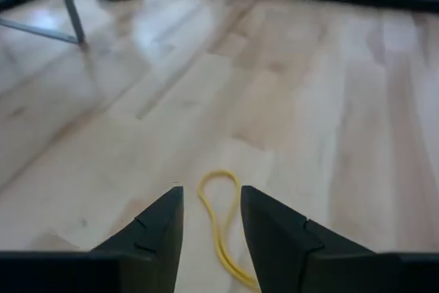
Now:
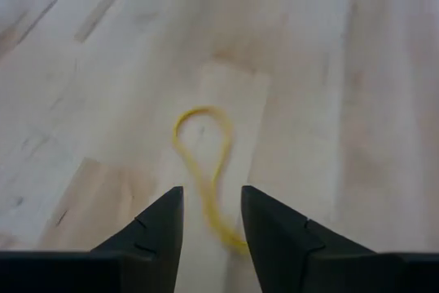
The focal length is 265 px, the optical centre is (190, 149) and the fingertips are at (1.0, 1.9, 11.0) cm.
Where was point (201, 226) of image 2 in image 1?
[212, 259]
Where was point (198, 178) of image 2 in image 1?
[213, 221]
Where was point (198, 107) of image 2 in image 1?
[219, 170]
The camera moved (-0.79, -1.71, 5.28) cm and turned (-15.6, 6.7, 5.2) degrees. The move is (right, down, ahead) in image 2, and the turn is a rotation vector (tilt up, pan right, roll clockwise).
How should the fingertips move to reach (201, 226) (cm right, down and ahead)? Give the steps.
Match in image 1: (212, 259)
Lens distortion: small
Corrected for the turn = (212, 259) rotated by (15.6, -6.7, -5.2) degrees = (186, 180)
Parallax in y = 180 - 226 = -46 px
Pixels from centre = 180 - 149 = 31 px
Depth = (focal length * move down - pixels from centre * move ahead) / parallax = (265 * (-1.71) - 31 * 5.28) / (-46) = (-453.15 - 163.68) / (-46) = -616.83 / (-46) = 13.4 cm
Right of the camera = (x - centre x) * depth / focal length = (201 - 190) * 13.4 / 265 = 0.6 cm
Down from the camera = (y - centre y) * depth / focal length = (226 - 149) * 13.4 / 265 = 3.9 cm
Offset = (right, down, depth) - fingertips = (0.6, 3.9, 13.4) - (1.0, 1.9, 11.0) = (-0.4, 2.0, 2.4) cm
Between the fingers? no
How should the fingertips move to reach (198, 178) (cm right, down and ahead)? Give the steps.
Match in image 1: (213, 221)
Lens distortion: small
Corrected for the turn = (213, 221) rotated by (15.6, -6.7, -5.2) degrees = (185, 146)
Parallax in y = 146 - 178 = -32 px
Pixels from centre = 146 - 149 = -3 px
Depth = (focal length * move down - pixels from centre * move ahead) / parallax = (265 * (-1.71) - (-3) * 5.28) / (-32) = (-453.15 - (-15.84)) / (-32) = -437.31 / (-32) = 13.7 cm
Right of the camera = (x - centre x) * depth / focal length = (198 - 190) * 13.7 / 265 = 0.4 cm
Down from the camera = (y - centre y) * depth / focal length = (178 - 149) * 13.7 / 265 = 1.5 cm
Offset = (right, down, depth) - fingertips = (0.4, 1.5, 13.7) - (1.0, 1.9, 11.0) = (-0.6, -0.4, 2.7) cm
Between the fingers? no
